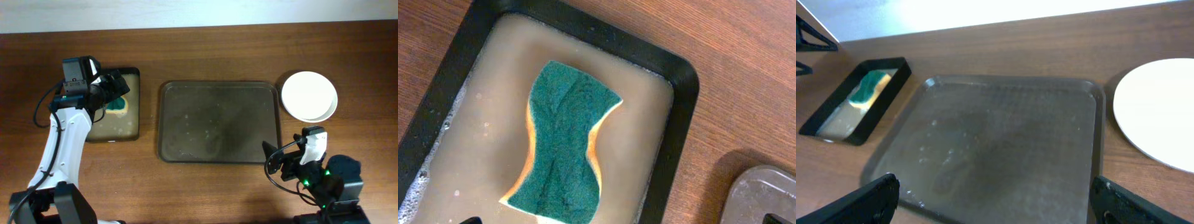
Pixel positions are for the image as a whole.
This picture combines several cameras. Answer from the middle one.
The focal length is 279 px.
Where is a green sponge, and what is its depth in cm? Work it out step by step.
Pixel: (565, 145)
Edges: (546, 217), (584, 73)
Size in the image = sqrt((584 - 546)**2 + (217 - 73)**2) = 149 px
Actual size ~ 11.4 cm
Depth = focal length * actual size / size in the image = 279 * 11.4 / 149 = 21.3 cm
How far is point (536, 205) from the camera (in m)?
0.199
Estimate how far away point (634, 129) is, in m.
0.259
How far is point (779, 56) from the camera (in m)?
0.327
